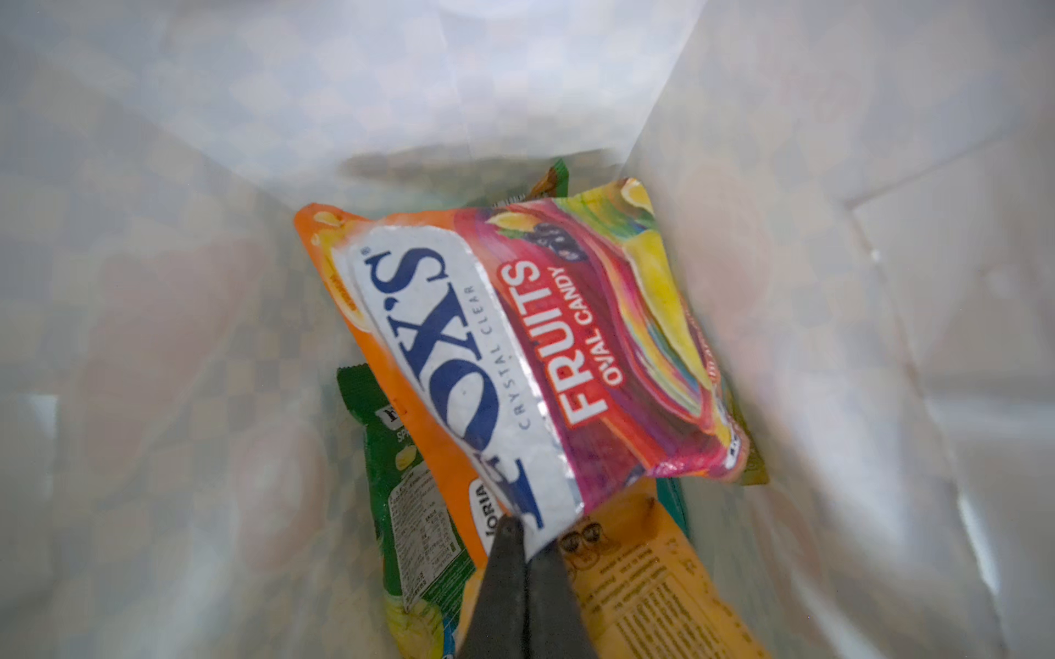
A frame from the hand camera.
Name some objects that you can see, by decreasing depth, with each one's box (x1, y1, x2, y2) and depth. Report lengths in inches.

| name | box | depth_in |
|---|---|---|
| green snack packet | [337, 365, 475, 659] | 7.3 |
| green snack packet | [493, 159, 569, 208] | 6.2 |
| translucent white plastic bag | [0, 0, 1055, 657] | 4.3 |

